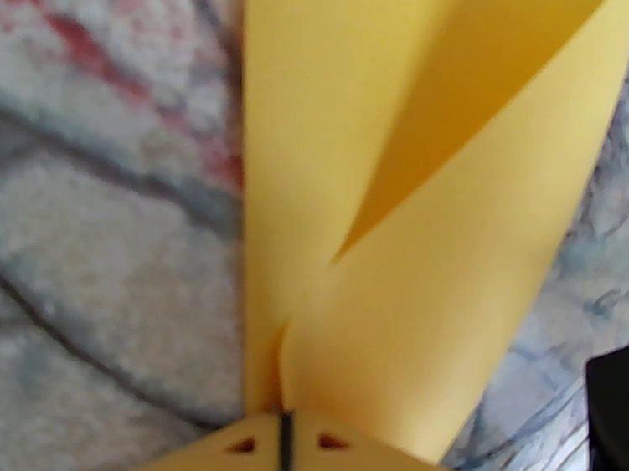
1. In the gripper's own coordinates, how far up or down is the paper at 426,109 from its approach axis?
4.9 cm up
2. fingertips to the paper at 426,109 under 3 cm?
no
